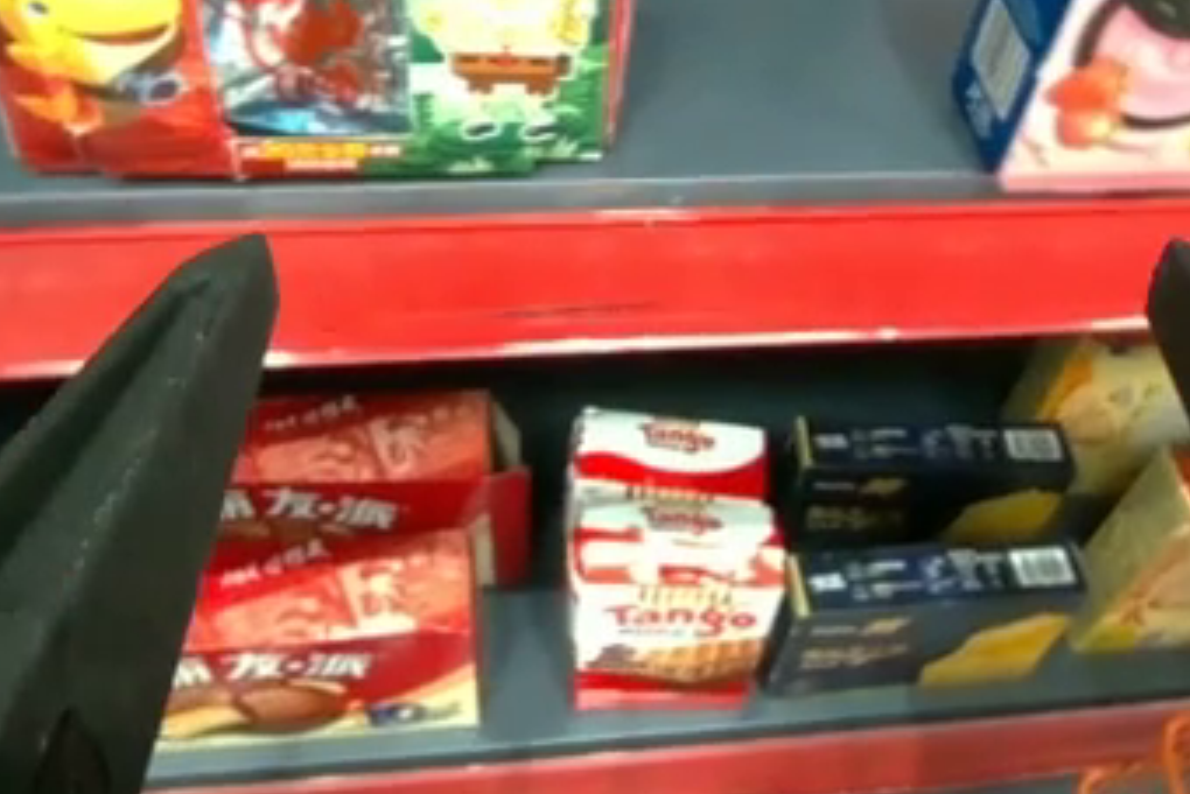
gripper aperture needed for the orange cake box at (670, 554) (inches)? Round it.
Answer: roughly 4 in
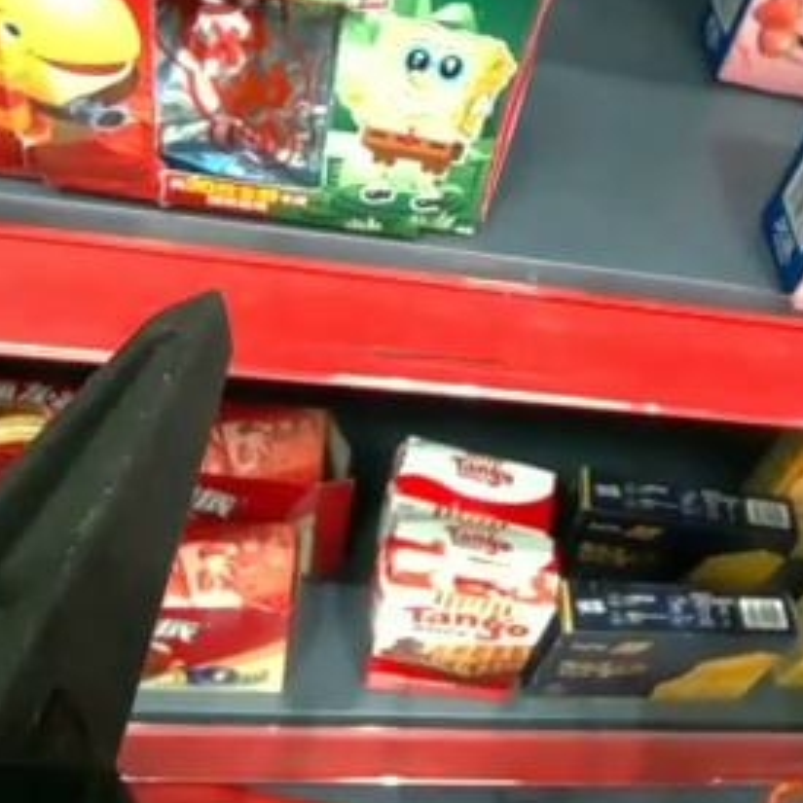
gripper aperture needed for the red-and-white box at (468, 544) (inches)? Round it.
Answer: roughly 4 in
